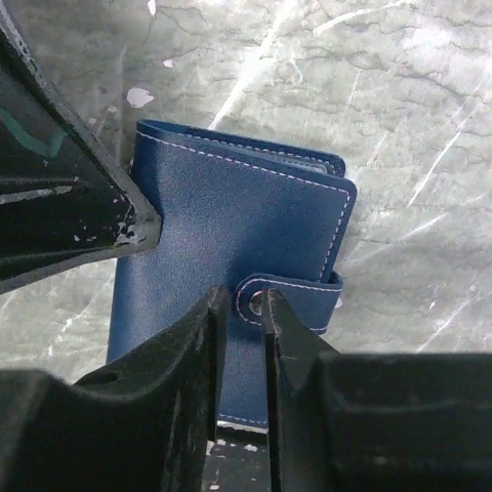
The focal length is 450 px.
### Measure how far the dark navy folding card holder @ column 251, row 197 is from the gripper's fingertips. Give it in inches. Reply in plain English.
Approximately 1.3 inches.

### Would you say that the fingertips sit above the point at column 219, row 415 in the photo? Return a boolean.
True.

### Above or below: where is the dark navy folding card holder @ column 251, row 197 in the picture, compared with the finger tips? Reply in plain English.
In the picture, the dark navy folding card holder @ column 251, row 197 is above the finger tips.

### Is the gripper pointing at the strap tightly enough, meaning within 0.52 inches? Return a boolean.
False

